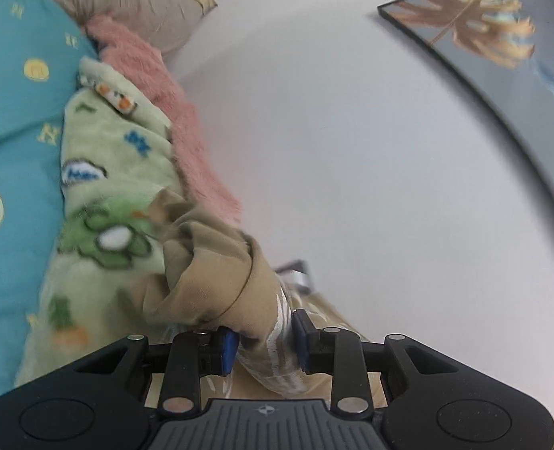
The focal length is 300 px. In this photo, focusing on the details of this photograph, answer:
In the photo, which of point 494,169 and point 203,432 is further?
point 494,169

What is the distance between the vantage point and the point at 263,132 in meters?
0.781

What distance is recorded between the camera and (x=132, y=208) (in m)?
0.418

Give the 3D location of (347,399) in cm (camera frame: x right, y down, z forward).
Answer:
(1.7, 4.0, 5.9)

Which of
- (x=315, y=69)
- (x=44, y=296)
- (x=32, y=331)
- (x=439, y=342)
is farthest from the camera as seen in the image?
(x=315, y=69)

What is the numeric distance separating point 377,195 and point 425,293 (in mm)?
214

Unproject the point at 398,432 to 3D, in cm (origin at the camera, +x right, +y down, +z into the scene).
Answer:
(2.5, 4.1, 4.6)

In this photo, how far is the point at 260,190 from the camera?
703 millimetres

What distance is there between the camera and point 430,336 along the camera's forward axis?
425mm

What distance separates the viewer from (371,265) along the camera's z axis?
1.705 feet

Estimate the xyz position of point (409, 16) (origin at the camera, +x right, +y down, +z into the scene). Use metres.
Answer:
(0.420, -0.670, 0.698)

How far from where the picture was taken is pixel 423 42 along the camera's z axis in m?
0.634

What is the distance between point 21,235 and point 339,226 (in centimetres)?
56.8

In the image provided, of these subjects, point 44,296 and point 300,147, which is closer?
point 44,296

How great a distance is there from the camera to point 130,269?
342 millimetres

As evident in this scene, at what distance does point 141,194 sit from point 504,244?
2.087 feet

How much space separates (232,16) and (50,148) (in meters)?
0.867

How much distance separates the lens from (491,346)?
0.368m

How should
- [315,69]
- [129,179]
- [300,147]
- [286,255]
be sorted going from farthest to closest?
[315,69] → [300,147] → [286,255] → [129,179]

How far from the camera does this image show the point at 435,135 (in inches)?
21.88

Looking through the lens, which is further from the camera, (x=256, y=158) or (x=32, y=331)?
(x=256, y=158)

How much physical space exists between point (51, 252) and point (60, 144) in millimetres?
248

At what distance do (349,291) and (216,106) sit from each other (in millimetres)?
748
